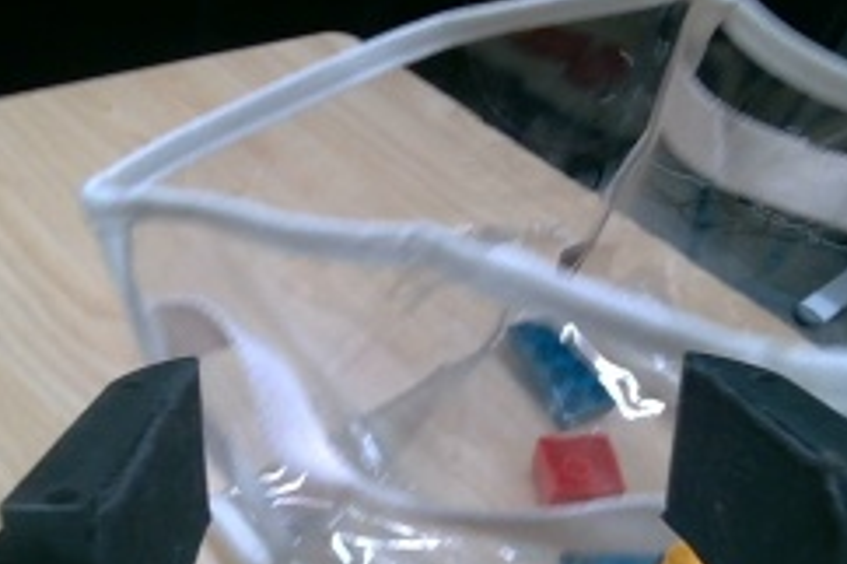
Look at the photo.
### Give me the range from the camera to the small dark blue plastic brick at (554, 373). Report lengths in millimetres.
Approximately 395 mm.

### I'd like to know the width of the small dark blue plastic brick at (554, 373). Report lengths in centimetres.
About 3.0 cm, judging by the image.

